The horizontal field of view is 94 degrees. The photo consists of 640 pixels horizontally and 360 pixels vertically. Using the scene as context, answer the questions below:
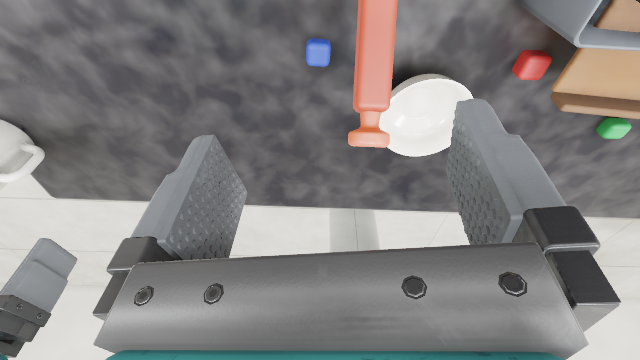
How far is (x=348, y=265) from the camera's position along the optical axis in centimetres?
6.5

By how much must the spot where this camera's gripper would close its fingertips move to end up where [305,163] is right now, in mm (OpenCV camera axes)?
(-29, -14, 338)

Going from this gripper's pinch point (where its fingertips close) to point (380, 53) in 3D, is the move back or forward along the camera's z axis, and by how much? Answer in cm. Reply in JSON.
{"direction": "forward", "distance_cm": 8.3}

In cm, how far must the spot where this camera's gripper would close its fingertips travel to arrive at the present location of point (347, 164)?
34.2

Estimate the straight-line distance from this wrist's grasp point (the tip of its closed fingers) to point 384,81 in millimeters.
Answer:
111

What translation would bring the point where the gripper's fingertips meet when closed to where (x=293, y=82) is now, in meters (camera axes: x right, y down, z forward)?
(-0.039, -0.108, 0.238)

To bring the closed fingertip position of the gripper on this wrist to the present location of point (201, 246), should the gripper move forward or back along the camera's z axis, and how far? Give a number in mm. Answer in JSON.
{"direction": "back", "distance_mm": 23}

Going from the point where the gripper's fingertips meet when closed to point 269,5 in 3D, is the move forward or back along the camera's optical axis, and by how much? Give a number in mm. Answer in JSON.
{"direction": "forward", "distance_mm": 176}

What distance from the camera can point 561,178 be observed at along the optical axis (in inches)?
19.39

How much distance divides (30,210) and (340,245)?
203.3 centimetres

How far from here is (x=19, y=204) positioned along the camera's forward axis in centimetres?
179.7

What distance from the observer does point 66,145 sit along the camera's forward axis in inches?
17.44

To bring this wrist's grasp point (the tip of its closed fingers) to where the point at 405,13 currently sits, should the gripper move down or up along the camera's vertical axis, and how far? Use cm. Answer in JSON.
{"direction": "up", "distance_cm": 16.1}

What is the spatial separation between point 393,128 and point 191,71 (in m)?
0.260

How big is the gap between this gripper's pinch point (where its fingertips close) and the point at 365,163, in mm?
344

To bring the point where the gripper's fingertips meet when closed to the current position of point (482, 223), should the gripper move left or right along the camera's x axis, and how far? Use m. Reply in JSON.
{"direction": "right", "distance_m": 0.044}

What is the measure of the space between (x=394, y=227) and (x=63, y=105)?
1820 millimetres

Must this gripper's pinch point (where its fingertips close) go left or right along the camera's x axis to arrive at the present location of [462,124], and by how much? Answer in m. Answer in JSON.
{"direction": "right", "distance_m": 0.042}

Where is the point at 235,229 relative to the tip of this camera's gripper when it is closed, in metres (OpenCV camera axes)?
(-0.044, 0.034, 0.005)

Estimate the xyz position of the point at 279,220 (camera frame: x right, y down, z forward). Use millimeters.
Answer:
(-256, 256, 1912)
